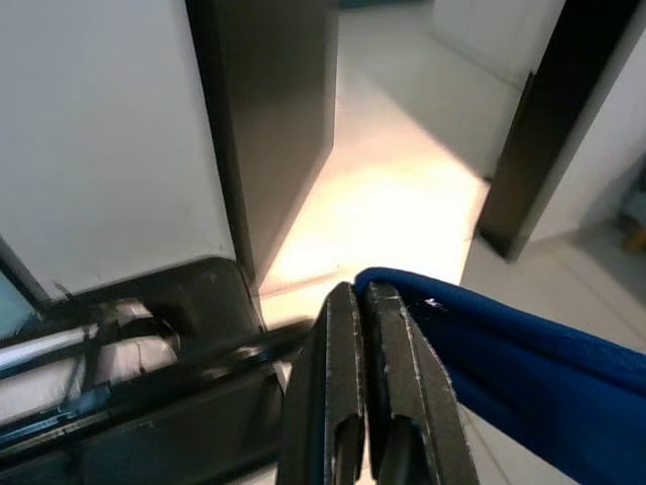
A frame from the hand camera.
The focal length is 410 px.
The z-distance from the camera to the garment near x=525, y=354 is 9.6 cm.
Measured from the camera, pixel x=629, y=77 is 92.0 cm away.
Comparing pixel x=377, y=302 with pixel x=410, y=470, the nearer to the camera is pixel x=410, y=470.
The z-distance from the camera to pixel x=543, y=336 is 9.2 cm.
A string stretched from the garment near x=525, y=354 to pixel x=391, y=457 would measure 4.7 cm.
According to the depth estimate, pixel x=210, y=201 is 83.9 cm from the camera.
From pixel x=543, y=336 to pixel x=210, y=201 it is 80.7 cm.
